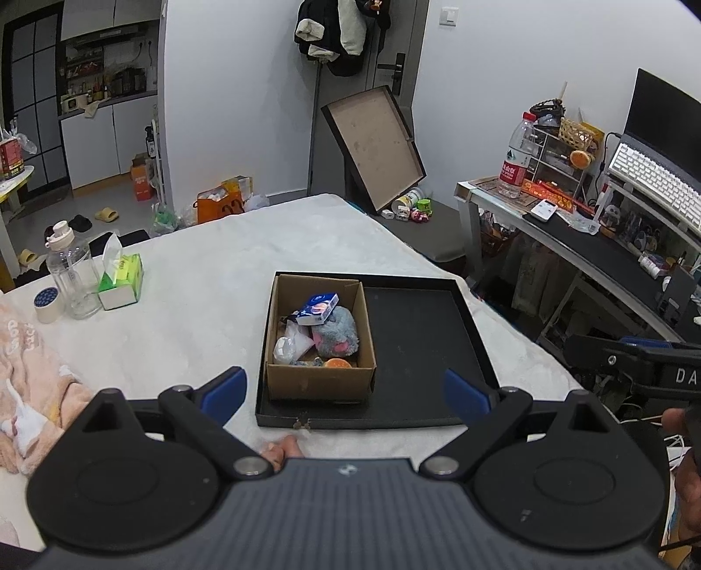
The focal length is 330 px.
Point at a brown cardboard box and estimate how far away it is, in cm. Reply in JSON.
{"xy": [288, 382], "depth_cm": 44.0}
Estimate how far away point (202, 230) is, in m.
0.867
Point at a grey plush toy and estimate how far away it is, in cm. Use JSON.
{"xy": [334, 339], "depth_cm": 51.0}
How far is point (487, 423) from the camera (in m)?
0.073
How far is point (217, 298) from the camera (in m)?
0.659
